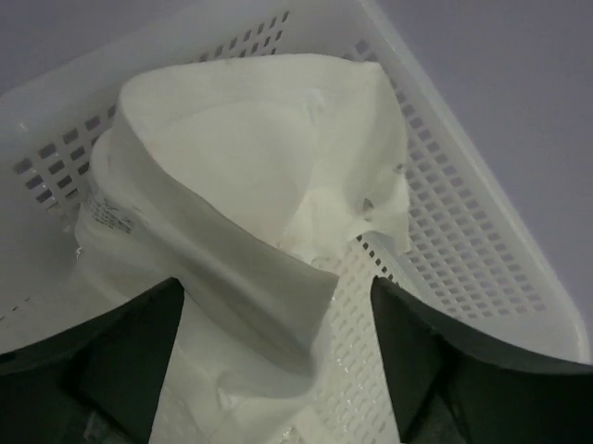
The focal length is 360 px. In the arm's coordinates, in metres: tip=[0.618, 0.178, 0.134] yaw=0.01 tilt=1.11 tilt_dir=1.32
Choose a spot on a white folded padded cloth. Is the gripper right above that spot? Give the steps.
White folded padded cloth: pixel (250, 185)
Where the gripper would land: (274, 285)
Error right in the image ~ -0.014 m
Error up in the image ~ 0.042 m
Image right, in the arm's axes = (cos(yaw), sin(yaw)) = (cos(0.01), sin(0.01)) = (1.000, 0.010)
Image up, in the arm's axes = (-sin(yaw), cos(yaw)) = (-0.010, 1.000)
Move = error right * image right + error up * image up = -0.014 * (1.000, 0.010) + 0.042 * (-0.010, 1.000) = (-0.014, 0.042) m
New position = tip + move = (0.618, 0.178) + (-0.014, 0.042) = (0.604, 0.220) m
Distance to move = sqrt((-0.014)**2 + 0.042**2) = 0.044 m
Lined up (within 0.02 m)? 0.044 >= 0.02, so no
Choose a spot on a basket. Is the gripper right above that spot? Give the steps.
Basket: pixel (463, 240)
Where the gripper would land: (274, 285)
Error right in the image ~ 0.179 m
Error up in the image ~ 0.039 m
Image right, in the arm's axes = (cos(yaw), sin(yaw)) = (cos(0.01), sin(0.01)) = (1.000, 0.010)
Image up, in the arm's axes = (-sin(yaw), cos(yaw)) = (-0.010, 1.000)
Move = error right * image right + error up * image up = 0.179 * (1.000, 0.010) + 0.039 * (-0.010, 1.000) = (0.179, 0.041) m
New position = tip + move = (0.618, 0.178) + (0.179, 0.041) = (0.797, 0.219) m
Distance to move = sqrt(0.179**2 + 0.041**2) = 0.184 m
Lined up (within 0.02 m)? 0.184 >= 0.02, so no
